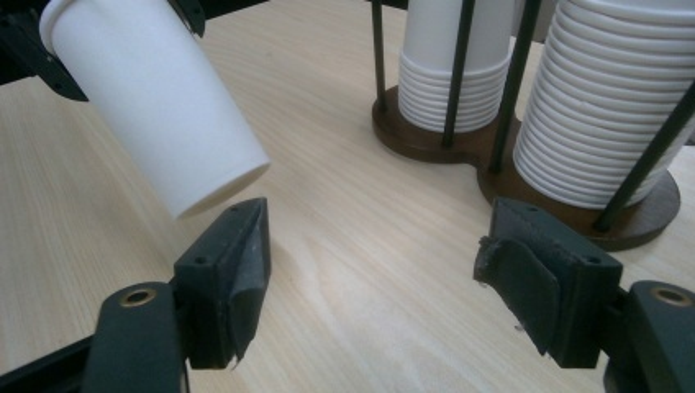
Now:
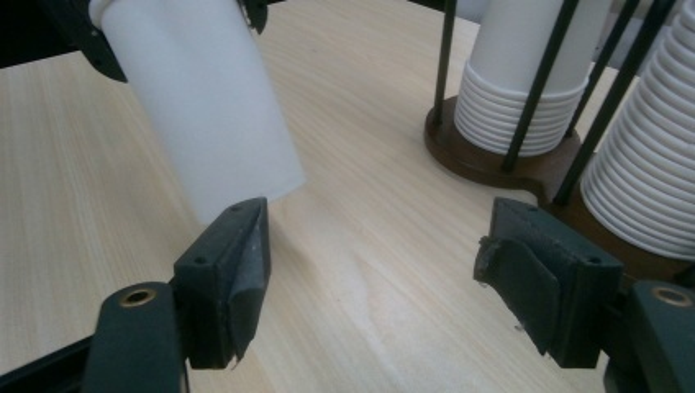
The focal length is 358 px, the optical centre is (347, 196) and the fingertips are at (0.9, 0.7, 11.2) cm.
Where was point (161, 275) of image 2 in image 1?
[126, 277]
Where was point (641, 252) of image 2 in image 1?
[564, 207]
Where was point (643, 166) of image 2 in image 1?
[555, 128]
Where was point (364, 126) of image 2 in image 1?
[316, 120]
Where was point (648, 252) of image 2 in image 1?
[569, 206]
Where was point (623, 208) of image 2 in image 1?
[545, 168]
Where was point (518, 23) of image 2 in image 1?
[437, 7]
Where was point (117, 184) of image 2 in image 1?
[79, 196]
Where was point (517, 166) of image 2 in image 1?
[455, 141]
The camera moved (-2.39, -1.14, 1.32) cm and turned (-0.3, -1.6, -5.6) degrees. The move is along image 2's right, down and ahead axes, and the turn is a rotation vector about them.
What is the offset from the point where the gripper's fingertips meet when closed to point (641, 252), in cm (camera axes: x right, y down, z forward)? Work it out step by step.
In image 1: (564, 207)
Lens distortion: small
Without the rotation = (564, 207) rotated by (0.3, 1.6, 5.6) degrees = (576, 227)
Parallax in x = 576 − 641 = -65 px
Pixels from centre = 576 − 347 = 229 px
Depth = (focal length × move right − pixels from centre × move ahead) ÷ parallax = (358 × (-2.39) − 229 × 1.32) ÷ (-65) = (-855.62 − 302.28) ÷ (-65) = -1157.9 ÷ (-65) = 17.8 cm
Right of the camera ≈ 14.8 cm
Down from the camera ≈ 2.8 cm
Offset = (right, down, depth) − fingertips = (14.8, 2.8, 17.8) − (0.9, 0.7, 11.2) = (13.9, 2.1, 6.6) cm
Is that point where the fingertips would close? no
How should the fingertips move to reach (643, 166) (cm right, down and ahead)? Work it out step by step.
In image 1: (555, 128)
Lens distortion: small
Without the rotation = (555, 128) rotated by (0.3, 1.6, 5.6) degrees = (575, 146)
Parallax in x = 575 − 643 = -68 px
Pixels from centre = 575 − 347 = 228 px
Depth = (focal length × move right − pixels from centre × move ahead) ÷ parallax = (358 × (-2.39) − 228 × 1.32) ÷ (-68) = (-855.62 − 300.96) ÷ (-68) = -1156.58 ÷ (-68) = 17.0 cm
Right of the camera ≈ 14.2 cm
Down from the camera ≈ -1.5 cm
Offset = (right, down, depth) − fingertips = (14.2, -1.5, 17.0) − (0.9, 0.7, 11.2) = (13.3, -2.2, 5.8) cm
Is that point where the fingertips would close? no
